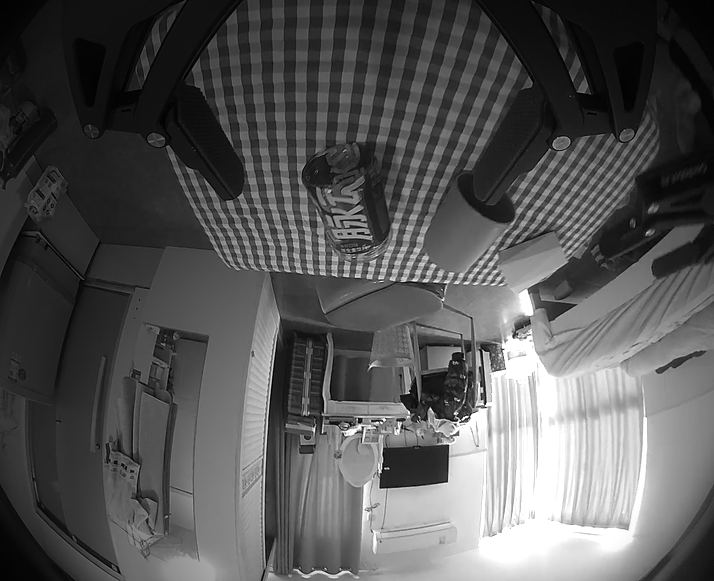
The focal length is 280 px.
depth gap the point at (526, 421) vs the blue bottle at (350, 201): 2509mm
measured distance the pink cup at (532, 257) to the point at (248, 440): 1332mm
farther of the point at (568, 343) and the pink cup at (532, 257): The point at (568, 343)
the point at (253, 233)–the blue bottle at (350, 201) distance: 201mm
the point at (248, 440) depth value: 1077mm
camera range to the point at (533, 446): 2566mm
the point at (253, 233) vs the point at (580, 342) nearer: The point at (253, 233)
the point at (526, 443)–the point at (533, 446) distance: 144mm
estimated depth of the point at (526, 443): 2590mm
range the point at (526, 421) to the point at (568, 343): 2381mm
